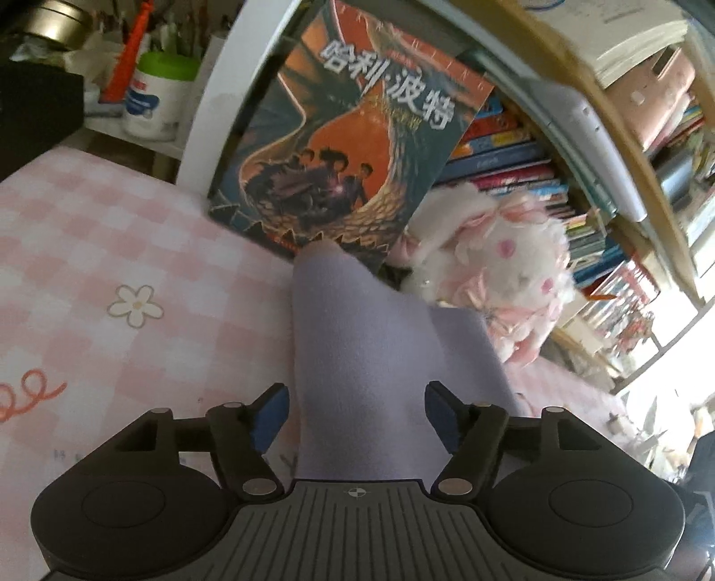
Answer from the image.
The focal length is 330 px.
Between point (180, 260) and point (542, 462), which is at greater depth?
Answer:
point (180, 260)
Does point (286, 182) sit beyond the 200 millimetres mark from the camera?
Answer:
yes
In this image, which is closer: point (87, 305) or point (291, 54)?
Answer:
point (87, 305)
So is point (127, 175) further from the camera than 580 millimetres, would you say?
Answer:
no
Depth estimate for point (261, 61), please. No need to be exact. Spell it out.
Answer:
two hundred fifteen millimetres
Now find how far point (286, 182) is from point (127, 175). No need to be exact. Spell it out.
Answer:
one hundred seventy-one millimetres
